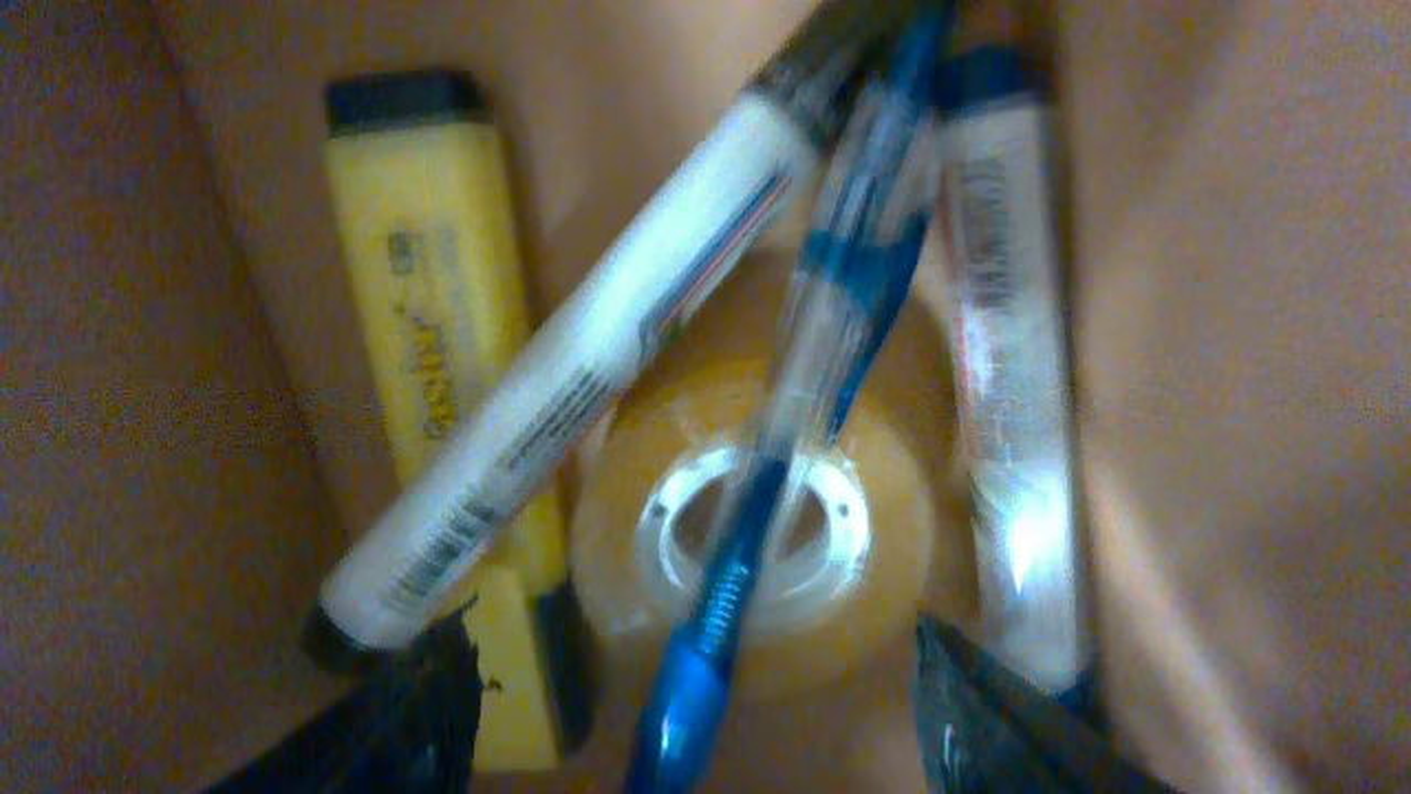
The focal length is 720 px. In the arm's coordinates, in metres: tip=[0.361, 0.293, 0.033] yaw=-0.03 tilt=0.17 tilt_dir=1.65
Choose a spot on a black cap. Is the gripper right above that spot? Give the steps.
Black cap: at (389, 100)
Where the gripper would land: (699, 609)
Gap right in the picture: about -0.046 m
Gap up in the picture: about 0.073 m
Picture right, in the arm's axes = (cos(yaw), sin(yaw)) = (cos(-0.03), sin(-0.03)) = (1.000, -0.030)
Picture up, in the arm's axes = (-sin(yaw), cos(yaw)) = (0.030, 1.000)
Move = gap right * picture right + gap up * picture up = -0.046 * (1.000, -0.030) + 0.073 * (0.030, 1.000) = (-0.044, 0.074) m
Target = tip + move = (0.361, 0.293) + (-0.044, 0.074) = (0.317, 0.367) m
Length of the move = sqrt((-0.044)^2 + 0.074^2) = 0.086 m
Lined up (within 0.02 m)? 0.086 >= 0.02, so no
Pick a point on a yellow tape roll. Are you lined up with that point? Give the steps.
Yellow tape roll: at (845, 574)
Where the gripper would land: (699, 609)
Gap right in the picture: about 0.023 m
Gap up in the picture: about 0.002 m
Picture right, in the arm's axes = (cos(yaw), sin(yaw)) = (cos(-0.03), sin(-0.03)) = (1.000, -0.030)
Picture up, in the arm's axes = (-sin(yaw), cos(yaw)) = (0.030, 1.000)
Move = gap right * picture right + gap up * picture up = 0.023 * (1.000, -0.030) + 0.002 * (0.030, 1.000) = (0.023, 0.001) m
Target = tip + move = (0.361, 0.293) + (0.023, 0.001) = (0.384, 0.294) m
Length of the move = sqrt(0.023^2 + 0.001^2) = 0.023 m
Lined up (within 0.02 m)? 0.023 >= 0.02, so no
